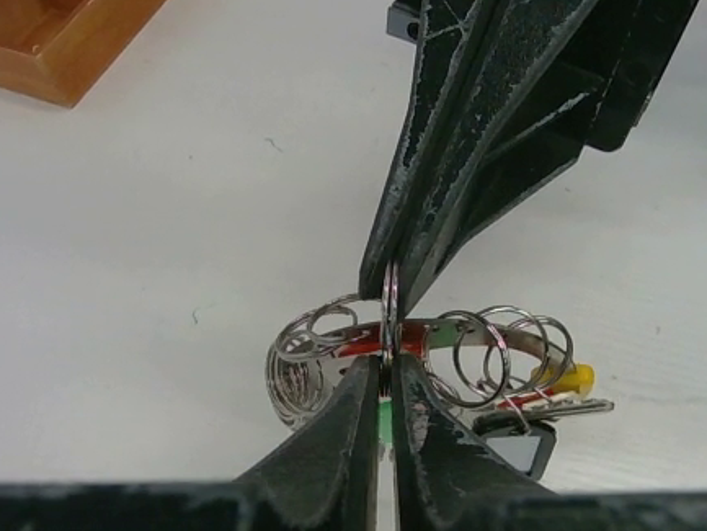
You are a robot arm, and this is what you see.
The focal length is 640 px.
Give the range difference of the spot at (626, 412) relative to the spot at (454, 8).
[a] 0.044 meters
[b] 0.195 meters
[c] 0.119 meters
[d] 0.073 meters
b
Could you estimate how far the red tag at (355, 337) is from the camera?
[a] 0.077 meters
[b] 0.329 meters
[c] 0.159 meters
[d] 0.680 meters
c
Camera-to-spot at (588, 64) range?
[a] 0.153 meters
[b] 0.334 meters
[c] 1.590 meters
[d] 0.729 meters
a
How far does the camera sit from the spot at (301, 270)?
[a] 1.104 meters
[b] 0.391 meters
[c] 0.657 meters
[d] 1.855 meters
b
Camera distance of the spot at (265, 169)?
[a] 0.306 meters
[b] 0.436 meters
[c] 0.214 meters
b
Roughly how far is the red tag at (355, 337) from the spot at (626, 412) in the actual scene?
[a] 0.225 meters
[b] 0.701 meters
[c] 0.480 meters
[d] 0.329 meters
a
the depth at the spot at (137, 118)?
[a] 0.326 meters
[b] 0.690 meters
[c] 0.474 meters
c
